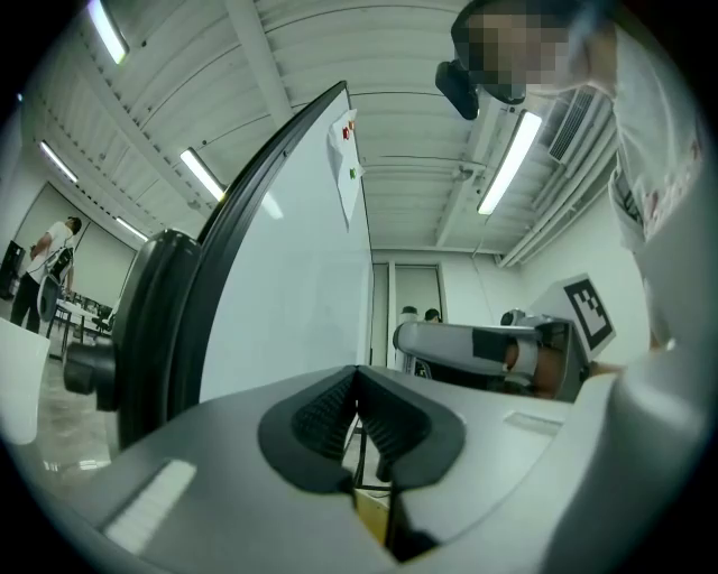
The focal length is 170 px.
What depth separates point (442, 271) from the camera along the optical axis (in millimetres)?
2204

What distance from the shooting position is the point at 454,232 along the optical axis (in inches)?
80.36

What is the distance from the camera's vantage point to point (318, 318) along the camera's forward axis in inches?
7.84

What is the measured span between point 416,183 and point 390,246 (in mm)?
953

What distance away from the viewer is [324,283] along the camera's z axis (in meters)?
0.220

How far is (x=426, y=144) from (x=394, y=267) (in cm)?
153.4

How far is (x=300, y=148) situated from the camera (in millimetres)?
127

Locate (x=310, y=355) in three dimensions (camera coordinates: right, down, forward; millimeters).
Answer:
(-54, 77, 175)

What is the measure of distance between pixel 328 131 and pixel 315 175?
99mm

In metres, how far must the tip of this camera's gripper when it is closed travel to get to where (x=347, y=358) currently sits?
0.286

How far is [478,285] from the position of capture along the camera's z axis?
205.6cm

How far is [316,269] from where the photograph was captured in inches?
7.59

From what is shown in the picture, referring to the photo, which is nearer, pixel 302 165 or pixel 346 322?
pixel 302 165

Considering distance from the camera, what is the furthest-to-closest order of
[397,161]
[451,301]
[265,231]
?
[451,301] → [397,161] → [265,231]

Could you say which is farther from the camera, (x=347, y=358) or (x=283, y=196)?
(x=347, y=358)

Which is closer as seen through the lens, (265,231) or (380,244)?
(265,231)

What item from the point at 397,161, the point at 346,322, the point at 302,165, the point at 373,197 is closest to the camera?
the point at 302,165

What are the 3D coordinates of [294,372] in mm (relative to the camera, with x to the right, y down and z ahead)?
(-59, 80, 140)

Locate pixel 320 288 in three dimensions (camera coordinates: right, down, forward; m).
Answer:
(-0.048, 0.003, 0.205)

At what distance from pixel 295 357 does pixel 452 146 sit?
5.769ft

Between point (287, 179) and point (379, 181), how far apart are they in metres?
1.704

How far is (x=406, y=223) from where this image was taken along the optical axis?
203.5cm

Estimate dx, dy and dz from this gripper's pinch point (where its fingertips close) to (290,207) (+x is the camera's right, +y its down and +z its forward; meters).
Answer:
(-0.065, -0.118, 0.017)

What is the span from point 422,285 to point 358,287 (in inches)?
78.04

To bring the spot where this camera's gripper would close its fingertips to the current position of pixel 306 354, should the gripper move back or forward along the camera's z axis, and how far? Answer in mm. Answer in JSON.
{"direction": "forward", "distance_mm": 57}

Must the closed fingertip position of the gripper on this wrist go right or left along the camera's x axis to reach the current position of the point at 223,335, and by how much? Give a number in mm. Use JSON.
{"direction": "left", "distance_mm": 75}

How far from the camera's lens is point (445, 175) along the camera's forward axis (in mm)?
1346
